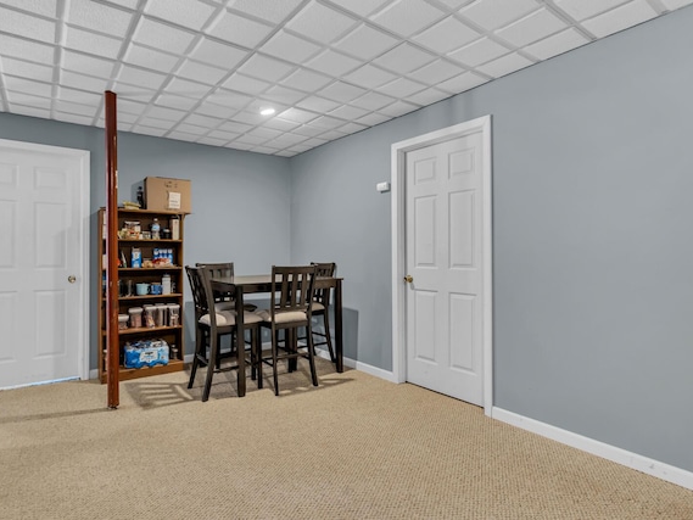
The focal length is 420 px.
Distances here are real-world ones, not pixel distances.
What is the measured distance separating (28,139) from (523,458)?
4.66m

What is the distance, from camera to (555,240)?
108 inches

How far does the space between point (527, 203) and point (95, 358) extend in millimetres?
4095

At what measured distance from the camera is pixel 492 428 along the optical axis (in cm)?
291

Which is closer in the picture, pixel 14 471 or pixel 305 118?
pixel 14 471

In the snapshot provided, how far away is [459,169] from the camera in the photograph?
135 inches

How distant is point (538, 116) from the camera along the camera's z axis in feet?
9.27

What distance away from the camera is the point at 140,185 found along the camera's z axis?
4302 millimetres

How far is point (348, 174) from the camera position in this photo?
14.7 feet

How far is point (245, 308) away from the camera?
4.33 metres

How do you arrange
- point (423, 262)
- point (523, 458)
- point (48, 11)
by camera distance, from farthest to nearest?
1. point (423, 262)
2. point (523, 458)
3. point (48, 11)

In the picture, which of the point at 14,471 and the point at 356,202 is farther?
the point at 356,202

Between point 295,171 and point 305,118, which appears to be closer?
point 305,118

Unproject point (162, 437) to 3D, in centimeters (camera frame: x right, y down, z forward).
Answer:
(-120, 116, 269)

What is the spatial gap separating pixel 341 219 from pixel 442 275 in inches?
56.9

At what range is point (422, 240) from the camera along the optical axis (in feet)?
12.4

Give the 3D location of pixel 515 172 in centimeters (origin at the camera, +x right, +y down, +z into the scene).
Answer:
(118, -61, 296)

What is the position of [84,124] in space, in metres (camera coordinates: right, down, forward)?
(-2.52, -1.30, 3.95)

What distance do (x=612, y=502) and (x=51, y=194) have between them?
477cm

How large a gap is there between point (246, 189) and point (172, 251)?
123 centimetres

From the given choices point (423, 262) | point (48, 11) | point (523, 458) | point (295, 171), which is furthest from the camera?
point (295, 171)

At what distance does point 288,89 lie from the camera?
3.20 m

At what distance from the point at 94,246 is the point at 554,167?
4050mm
